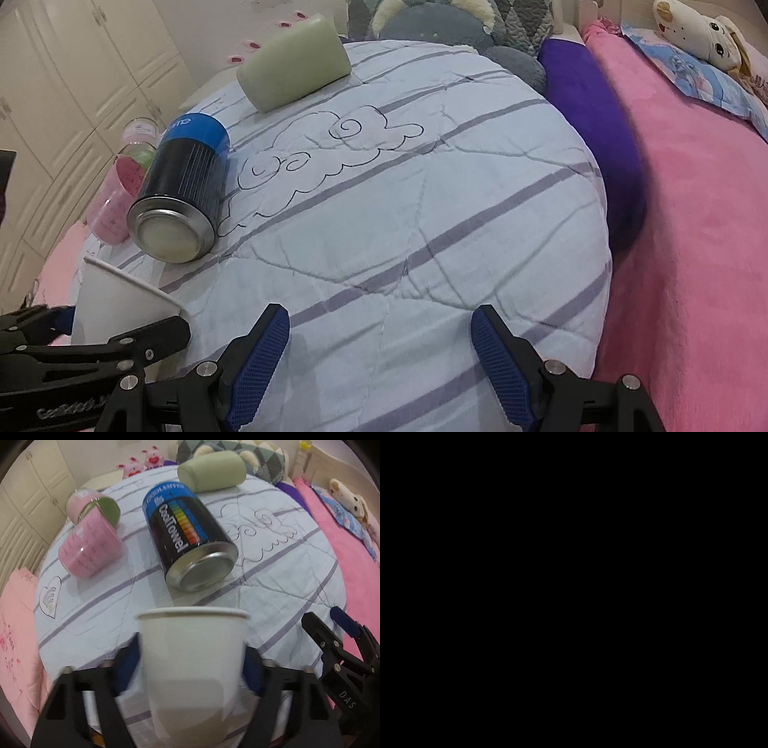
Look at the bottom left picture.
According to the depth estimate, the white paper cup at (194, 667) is 6.3 centimeters from the camera.
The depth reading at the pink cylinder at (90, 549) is 11.7 centimeters.
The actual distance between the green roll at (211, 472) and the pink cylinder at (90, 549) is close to 20.2 centimeters.
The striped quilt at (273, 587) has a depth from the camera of 13.4 centimeters.
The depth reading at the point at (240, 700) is 9.8 centimeters.
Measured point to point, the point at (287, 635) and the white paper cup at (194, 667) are 10.7 centimeters apart.
